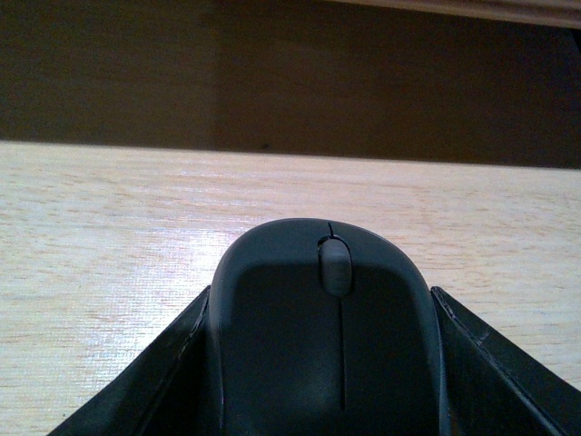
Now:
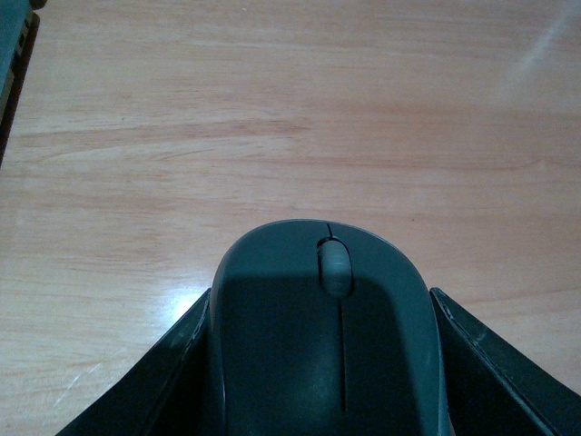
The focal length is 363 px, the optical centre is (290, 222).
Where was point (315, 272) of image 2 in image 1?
moved
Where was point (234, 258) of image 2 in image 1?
on the gripper
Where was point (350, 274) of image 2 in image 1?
moved
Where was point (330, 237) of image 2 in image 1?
on the gripper
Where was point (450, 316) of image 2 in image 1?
on the gripper
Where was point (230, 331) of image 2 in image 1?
on the gripper
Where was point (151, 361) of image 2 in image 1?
on the gripper
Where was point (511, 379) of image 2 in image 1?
on the gripper
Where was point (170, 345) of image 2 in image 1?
on the gripper
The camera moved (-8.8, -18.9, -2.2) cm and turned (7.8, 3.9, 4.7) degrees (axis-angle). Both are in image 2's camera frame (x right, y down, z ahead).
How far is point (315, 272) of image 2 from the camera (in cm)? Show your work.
Match in image 1: it moved, so can't triangulate
Depth: about 8.5 cm
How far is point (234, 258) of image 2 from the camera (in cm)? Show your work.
Match in image 1: it moves with the camera, so can't triangulate
Depth: about 9.0 cm
